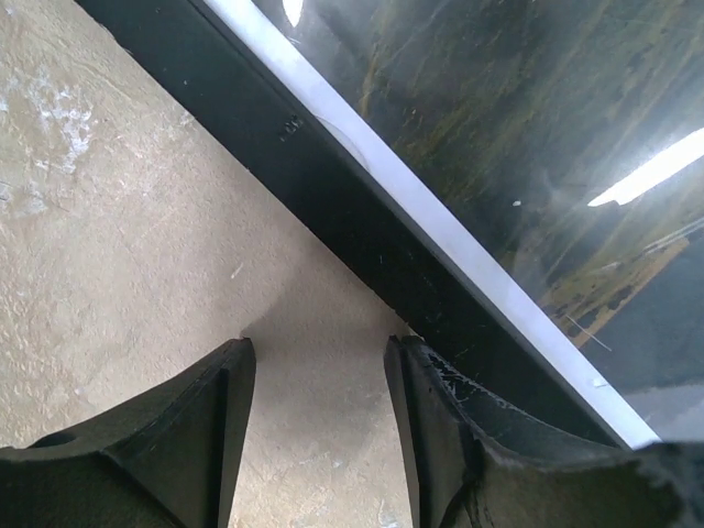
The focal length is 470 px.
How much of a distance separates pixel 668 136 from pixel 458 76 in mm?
59

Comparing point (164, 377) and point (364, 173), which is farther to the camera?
point (164, 377)

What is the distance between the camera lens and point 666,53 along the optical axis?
11.9 cm

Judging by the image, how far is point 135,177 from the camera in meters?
0.134

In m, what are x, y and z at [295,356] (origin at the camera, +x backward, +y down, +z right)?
(-0.150, 0.030, -0.018)

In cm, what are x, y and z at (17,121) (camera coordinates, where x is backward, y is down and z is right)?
(-12.9, -3.9, -9.3)

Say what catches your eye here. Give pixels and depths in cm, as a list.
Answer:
- black rail (317, 182): 12.6 cm

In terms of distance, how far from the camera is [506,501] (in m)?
0.053

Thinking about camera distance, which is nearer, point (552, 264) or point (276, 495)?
point (552, 264)

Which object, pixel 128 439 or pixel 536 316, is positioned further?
pixel 536 316

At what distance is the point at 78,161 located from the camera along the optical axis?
132 mm

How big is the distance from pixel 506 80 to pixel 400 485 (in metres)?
0.134

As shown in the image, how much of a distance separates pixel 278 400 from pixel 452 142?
0.317 feet

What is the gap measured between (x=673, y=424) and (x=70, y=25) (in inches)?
8.40

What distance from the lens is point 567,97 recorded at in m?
0.122

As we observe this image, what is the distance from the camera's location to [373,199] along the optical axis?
0.416 ft

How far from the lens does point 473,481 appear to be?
0.067 meters

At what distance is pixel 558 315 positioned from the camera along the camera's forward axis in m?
0.138
